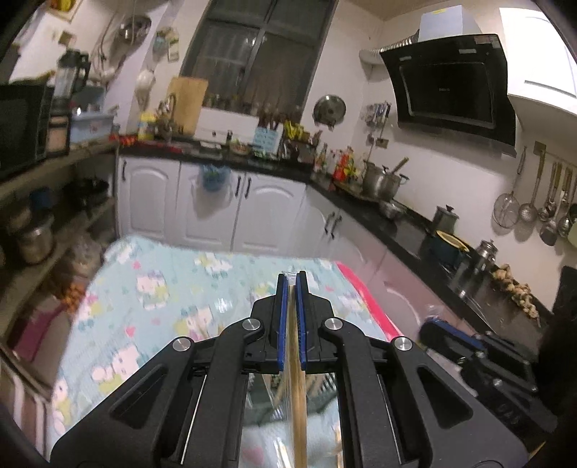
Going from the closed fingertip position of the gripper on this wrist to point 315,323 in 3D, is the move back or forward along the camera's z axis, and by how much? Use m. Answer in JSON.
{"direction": "back", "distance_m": 0.051}

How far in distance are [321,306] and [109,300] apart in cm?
50.0

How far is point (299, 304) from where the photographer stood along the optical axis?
0.092 m

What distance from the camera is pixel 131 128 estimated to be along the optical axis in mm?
1226

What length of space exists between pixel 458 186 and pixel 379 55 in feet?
4.340

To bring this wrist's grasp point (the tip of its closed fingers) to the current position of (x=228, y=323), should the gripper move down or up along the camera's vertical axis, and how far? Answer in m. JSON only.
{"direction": "down", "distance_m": 0.165}

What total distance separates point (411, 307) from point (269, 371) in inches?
27.80

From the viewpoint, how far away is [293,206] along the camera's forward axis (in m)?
1.489

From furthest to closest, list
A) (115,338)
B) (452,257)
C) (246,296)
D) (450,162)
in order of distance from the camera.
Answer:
(450,162)
(452,257)
(246,296)
(115,338)

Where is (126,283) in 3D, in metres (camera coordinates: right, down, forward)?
(-0.387, 0.129, 0.418)

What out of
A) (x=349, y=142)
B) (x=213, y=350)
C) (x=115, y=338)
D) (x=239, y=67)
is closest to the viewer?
(x=213, y=350)

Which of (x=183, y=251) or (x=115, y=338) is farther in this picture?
(x=183, y=251)

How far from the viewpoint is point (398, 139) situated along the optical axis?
140.5 cm

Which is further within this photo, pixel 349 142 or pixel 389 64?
pixel 349 142

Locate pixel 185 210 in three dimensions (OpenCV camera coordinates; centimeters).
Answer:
(-65.3, -12.4, 130.4)

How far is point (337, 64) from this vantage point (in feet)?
5.211

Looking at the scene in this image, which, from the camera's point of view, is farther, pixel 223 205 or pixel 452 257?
pixel 223 205

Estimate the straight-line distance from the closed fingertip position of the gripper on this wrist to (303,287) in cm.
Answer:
2.9

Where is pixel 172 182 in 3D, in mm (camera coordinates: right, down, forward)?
(-703, -284, 1199)

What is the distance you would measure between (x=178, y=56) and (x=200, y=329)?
193.2cm

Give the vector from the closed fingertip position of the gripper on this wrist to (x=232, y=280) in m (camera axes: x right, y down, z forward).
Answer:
(-0.146, 0.100, 0.435)

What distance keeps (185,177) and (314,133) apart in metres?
1.182

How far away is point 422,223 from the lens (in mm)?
1150

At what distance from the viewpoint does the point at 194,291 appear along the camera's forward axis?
1.599 ft

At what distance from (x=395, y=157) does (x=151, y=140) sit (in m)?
1.769

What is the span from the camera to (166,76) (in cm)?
127.3

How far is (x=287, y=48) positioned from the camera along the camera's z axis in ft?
4.991
